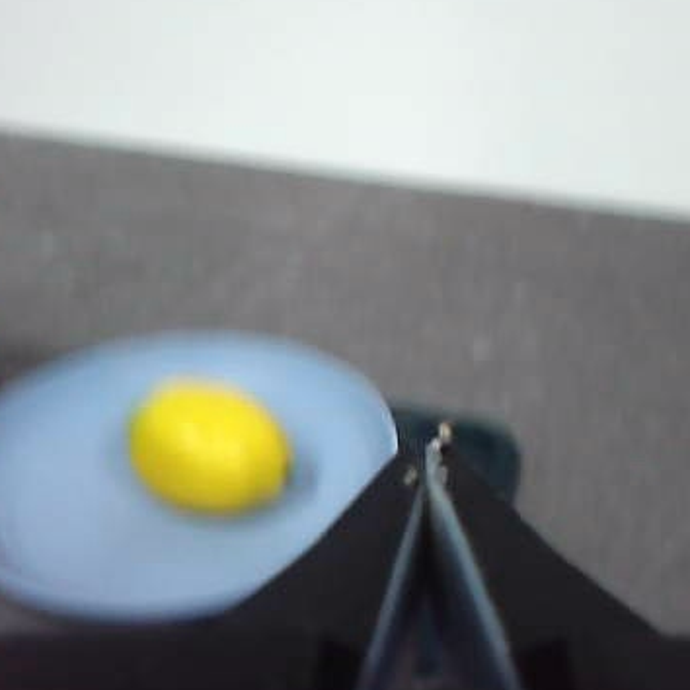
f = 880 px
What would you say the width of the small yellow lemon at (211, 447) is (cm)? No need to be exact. Roughly 7 centimetres
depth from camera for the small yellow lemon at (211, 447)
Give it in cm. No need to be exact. Roughly 37 centimetres
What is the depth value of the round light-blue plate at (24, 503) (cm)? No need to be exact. Roughly 39 centimetres
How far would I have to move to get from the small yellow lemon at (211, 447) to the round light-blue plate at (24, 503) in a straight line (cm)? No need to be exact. Roughly 9 centimetres
